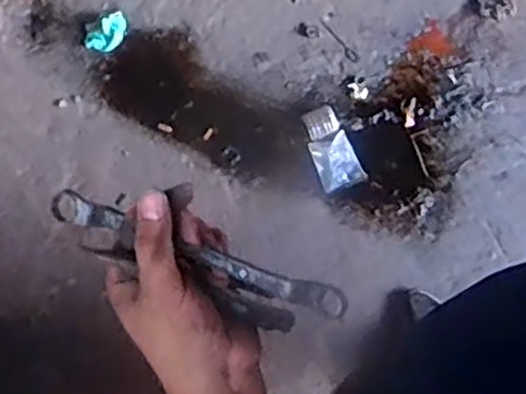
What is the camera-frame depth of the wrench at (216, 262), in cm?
50.2
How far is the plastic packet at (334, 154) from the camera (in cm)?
170.3
